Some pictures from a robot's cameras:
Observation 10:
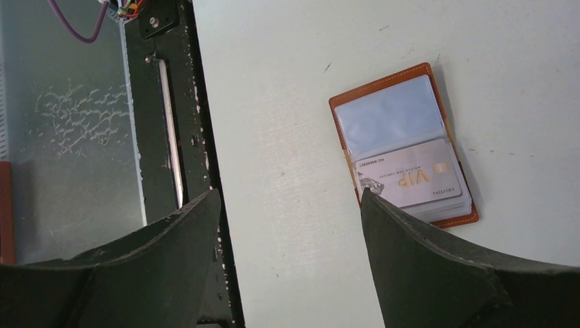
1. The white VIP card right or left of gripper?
right
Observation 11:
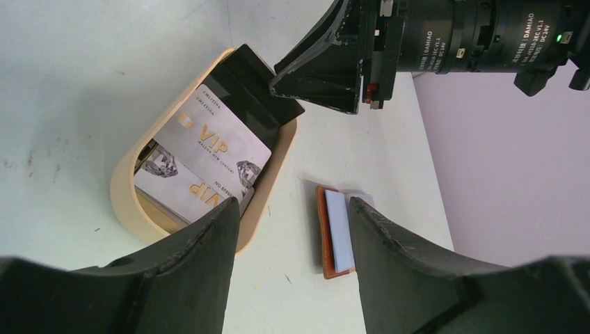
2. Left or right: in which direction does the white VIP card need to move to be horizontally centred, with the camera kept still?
right
